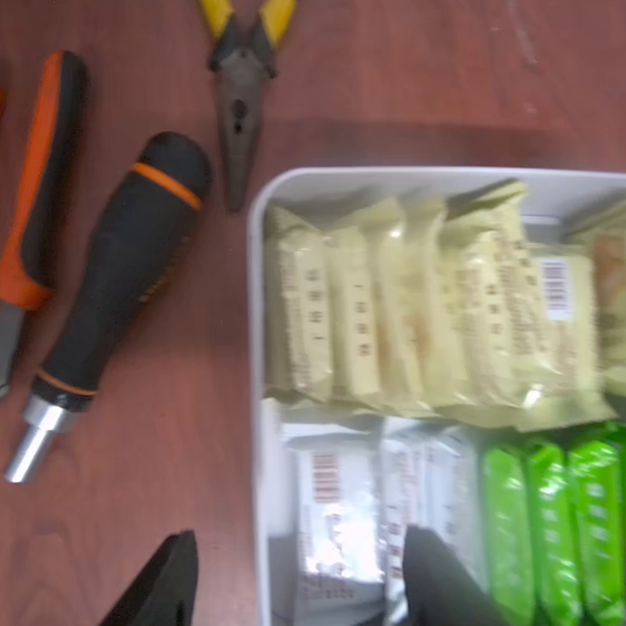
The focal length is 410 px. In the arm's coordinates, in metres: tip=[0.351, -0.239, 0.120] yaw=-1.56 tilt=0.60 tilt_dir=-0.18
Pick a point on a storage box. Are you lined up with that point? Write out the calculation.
Storage box: at (256, 314)
Where the gripper would land if lowered straight down: (278, 446)
Error right in the image ≈ -0.011 m
Error up in the image ≈ 0.055 m
Image right, in the arm's axes = (cos(yaw), sin(yaw)) = (cos(-1.56), sin(-1.56)) = (0.011, -1.000)
Image up, in the arm's axes = (-sin(yaw), cos(yaw)) = (1.000, 0.011)
Move = error right · image right + error up · image up = -0.011 · (0.011, -1.000) + 0.055 · (1.000, 0.011) = (0.055, 0.012) m
Target = tip + move = (0.351, -0.239) + (0.055, 0.012) = (0.406, -0.227) m
Distance to move = √(0.055² + 0.012²) = 0.056 m
Lined up (within 0.02 m)? 0.056 ≥ 0.02, so no
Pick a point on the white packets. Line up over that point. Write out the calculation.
White packets: at (335, 506)
Where the gripper would land if lowered straight down: (278, 446)
Error right in the image ≈ 0.025 m
Error up in the image ≈ -0.023 m
Image right, in the arm's axes = (cos(yaw), sin(yaw)) = (cos(-1.56), sin(-1.56)) = (0.011, -1.000)
Image up, in the arm's axes = (-sin(yaw), cos(yaw)) = (1.000, 0.011)
Move = error right · image right + error up · image up = 0.025 · (0.011, -1.000) + (-0.023) · (1.000, 0.011) = (-0.023, -0.025) m
Target = tip + move = (0.351, -0.239) + (-0.023, -0.025) = (0.328, -0.264) m
Distance to move = √((-0.023)² + (-0.025)²) = 0.034 m
Lined up to begin with (within 0.02 m)? 0.034 ≥ 0.02, so no
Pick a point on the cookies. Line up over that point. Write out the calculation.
Cookies: at (457, 301)
Where the gripper would land if lowered straight down: (278, 446)
Error right in the image ≈ 0.075 m
Error up in the image ≈ 0.061 m
Image right, in the arm's axes = (cos(yaw), sin(yaw)) = (cos(-1.56), sin(-1.56)) = (0.011, -1.000)
Image up, in the arm's axes = (-sin(yaw), cos(yaw)) = (1.000, 0.011)
Move = error right · image right + error up · image up = 0.075 · (0.011, -1.000) + 0.061 · (1.000, 0.011) = (0.062, -0.074) m
Target = tip + move = (0.351, -0.239) + (0.062, -0.074) = (0.413, -0.313) m
Distance to move = √(0.062² + (-0.074)²) = 0.097 m
Lined up to begin with (within 0.02 m)? 0.097 ≥ 0.02, so no
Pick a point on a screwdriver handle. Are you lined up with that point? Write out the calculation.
Screwdriver handle: at (117, 289)
Where the gripper would land if lowered straight down: (278, 446)
Error right in the image ≈ -0.068 m
Error up in the image ≈ 0.066 m
Image right, in the arm's axes = (cos(yaw), sin(yaw)) = (cos(-1.56), sin(-1.56)) = (0.011, -1.000)
Image up, in the arm's axes = (-sin(yaw), cos(yaw)) = (1.000, 0.011)
Move = error right · image right + error up · image up = -0.068 · (0.011, -1.000) + 0.066 · (1.000, 0.011) = (0.065, 0.069) m
Target = tip + move = (0.351, -0.239) + (0.065, 0.069) = (0.416, -0.170) m
Distance to move = √(0.065² + 0.069²) = 0.095 m
Lined up (within 0.02 m)? 0.095 ≥ 0.02, so no
